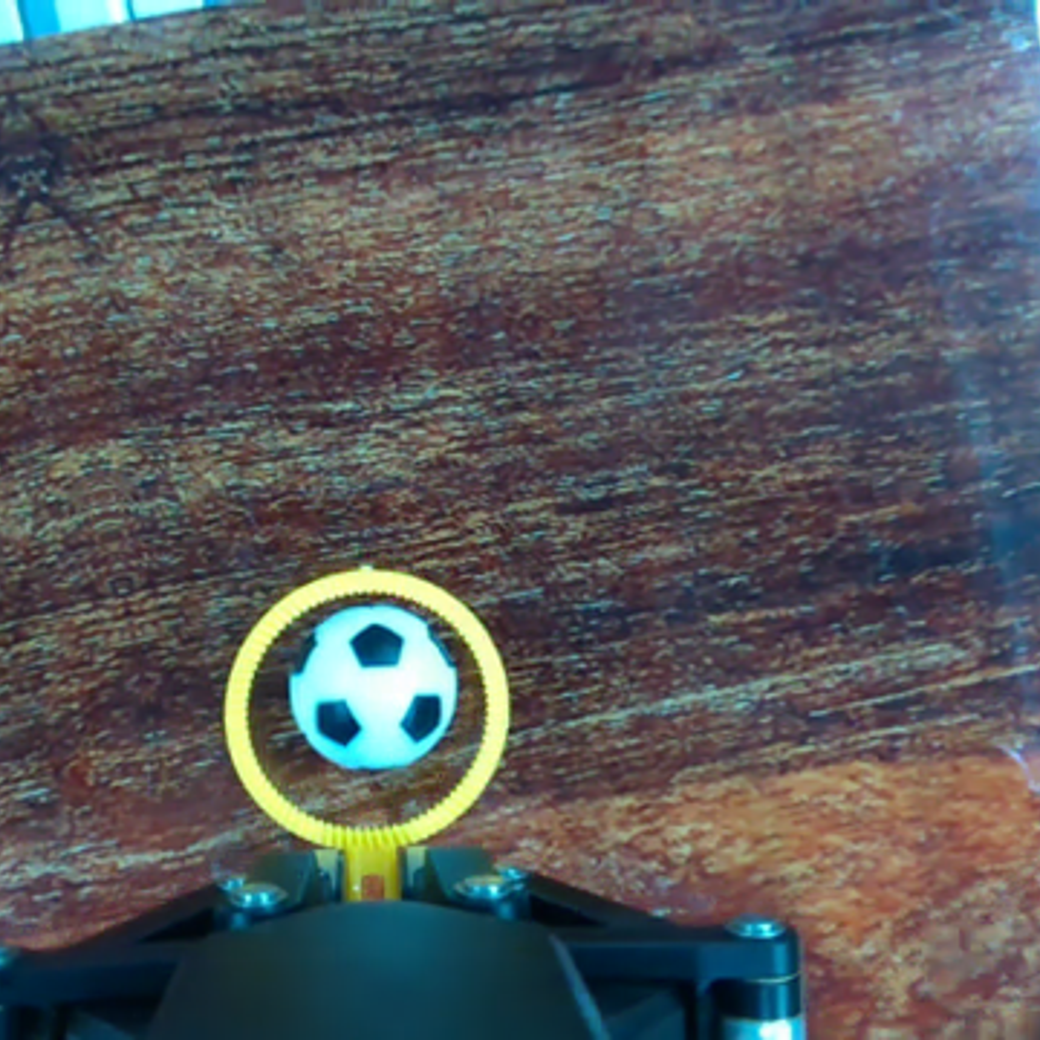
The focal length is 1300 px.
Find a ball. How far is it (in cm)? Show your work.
Pixel: (374, 683)
Endpoints: (290, 686), (457, 686)
Size in the image = 457 − 290 = 167 px
Real size ≈ 3.4 cm
Distance = focal length × real size ÷ size in the image = 1300 × 3.4 ÷ 167 = 26.5 cm
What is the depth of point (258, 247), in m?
0.286
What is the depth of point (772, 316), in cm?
29.4
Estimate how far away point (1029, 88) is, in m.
0.297
